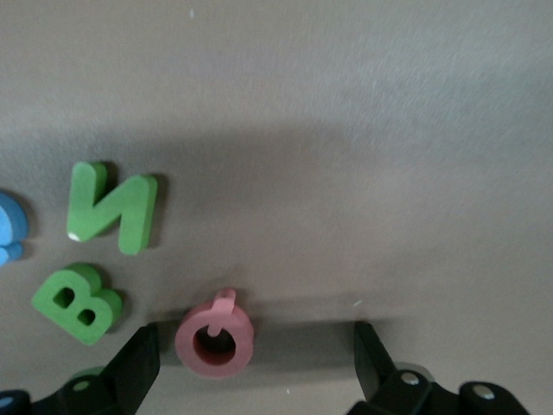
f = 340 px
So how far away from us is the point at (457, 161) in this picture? Along the camera's viewing axis, the point at (457, 161) is 0.126 m out.
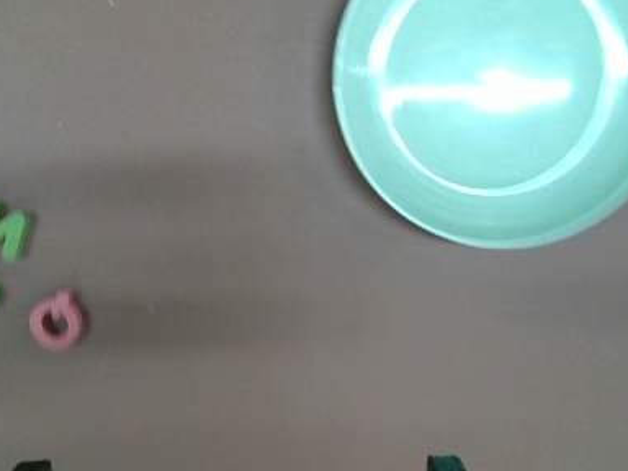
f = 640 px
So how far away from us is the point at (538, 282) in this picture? Along the camera's viewing axis, the point at (538, 282) is 0.404 m out.
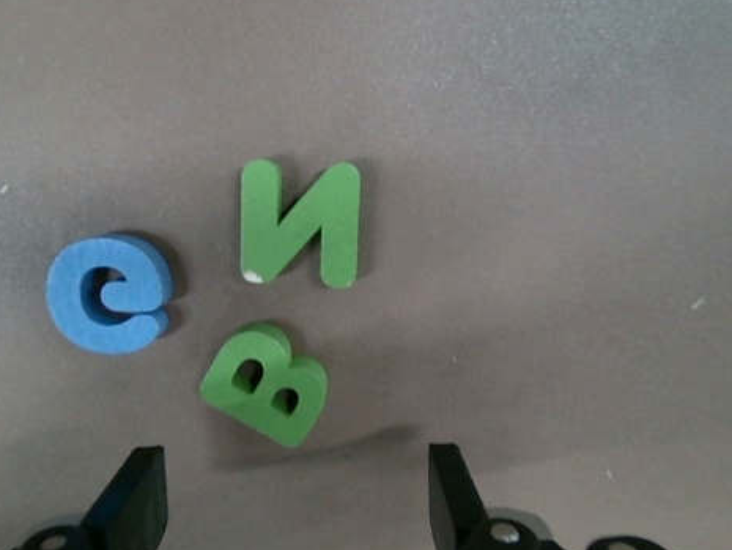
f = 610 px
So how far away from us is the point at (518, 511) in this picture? Along the camera's viewing axis, the point at (518, 511) is 0.175 m out.
